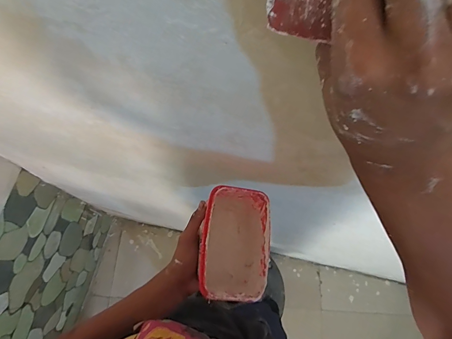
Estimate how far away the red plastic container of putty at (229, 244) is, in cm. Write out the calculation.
Edge pixels: (237, 187), (230, 302)
True span ~ 18.2 cm
Span in pixels = sqrt((237 - 230)**2 + (302 - 187)**2) = 115 px
Focal length ~ 310 px
Distance = focal length * true span / span in pixels = 310 * 18.2 / 115 = 49.1 cm
